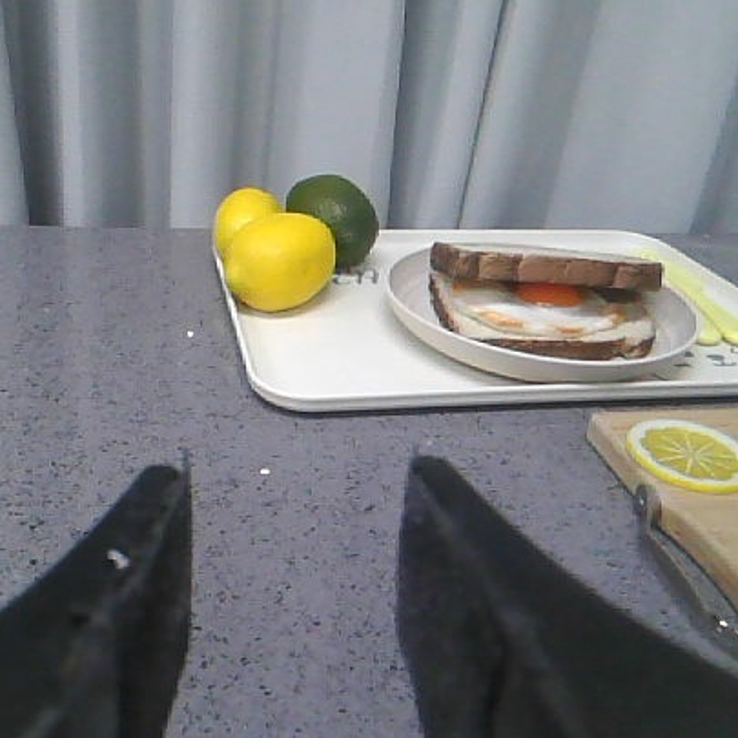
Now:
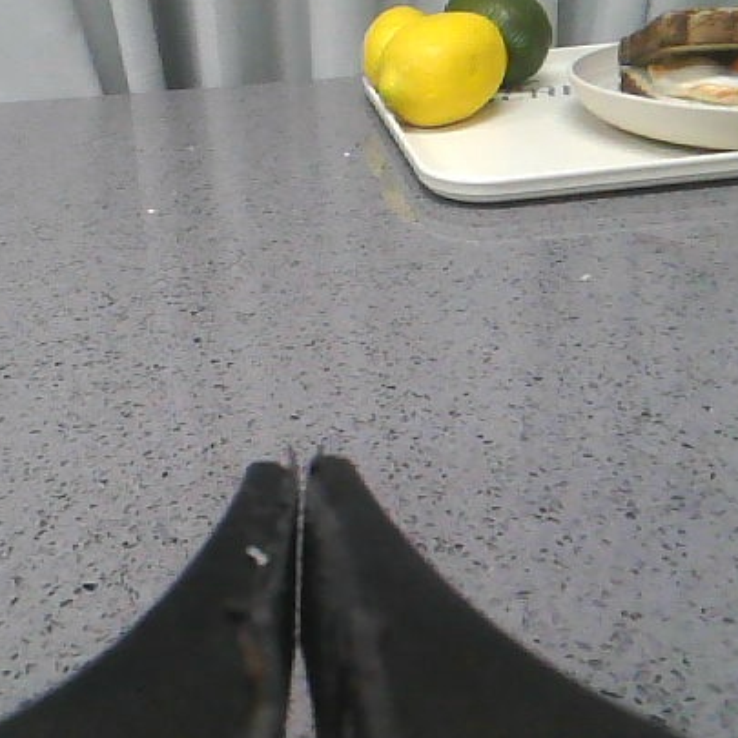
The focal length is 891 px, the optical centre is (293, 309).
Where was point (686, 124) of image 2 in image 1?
[471, 353]
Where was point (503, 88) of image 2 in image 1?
[334, 272]
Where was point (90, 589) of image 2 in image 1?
out of view
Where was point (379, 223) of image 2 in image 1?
[209, 427]
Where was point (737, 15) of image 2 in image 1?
[517, 259]
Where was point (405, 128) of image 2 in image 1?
[245, 312]
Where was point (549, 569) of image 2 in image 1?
out of view
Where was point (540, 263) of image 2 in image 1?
[336, 490]
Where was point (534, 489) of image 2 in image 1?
out of view
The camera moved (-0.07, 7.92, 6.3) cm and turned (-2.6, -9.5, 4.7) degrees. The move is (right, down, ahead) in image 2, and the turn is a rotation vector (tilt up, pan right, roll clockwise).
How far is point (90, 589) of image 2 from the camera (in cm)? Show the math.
In image 1: out of view, so can't triangulate
Estimated depth ≈ 21.1 cm
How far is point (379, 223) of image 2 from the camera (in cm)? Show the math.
In image 1: (209, 427)
Lens distortion: small
Without the rotation = (209, 427) rotated by (2.6, 9.5, -4.7) degrees = (365, 386)
Parallax in y = 386 − 223 = 163 px
Pixels from centre = 386 − 309 = 77 px
Depth = (focal length × move down − pixels from centre × move ahead) / parallax = (891 × 7.92 − 77 × 6.3) / 163 = (7056.72 − 485.1) / 163 = 6571.62 / 163 = 40.3 cm
